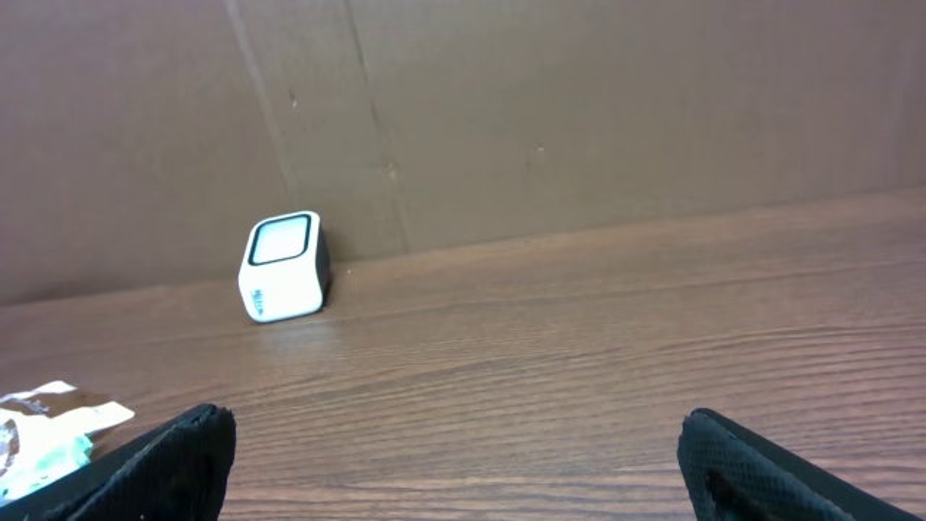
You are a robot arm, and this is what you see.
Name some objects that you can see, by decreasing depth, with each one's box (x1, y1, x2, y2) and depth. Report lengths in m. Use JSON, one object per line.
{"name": "white box", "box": [239, 211, 330, 323], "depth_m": 0.522}
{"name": "plastic snack bag", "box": [0, 381, 135, 507], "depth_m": 0.390}

